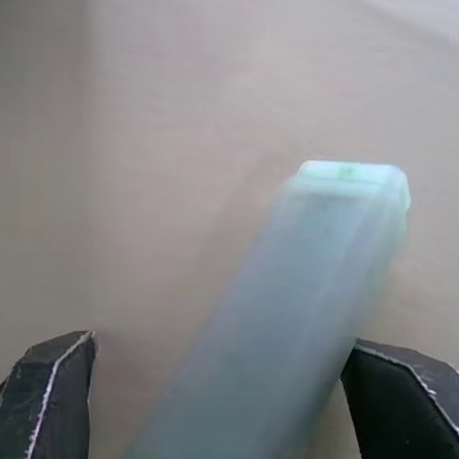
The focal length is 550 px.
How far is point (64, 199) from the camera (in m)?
0.120
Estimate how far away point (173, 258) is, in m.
0.117
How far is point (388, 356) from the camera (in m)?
0.082
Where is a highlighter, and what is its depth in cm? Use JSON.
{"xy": [281, 404], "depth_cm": 8.8}
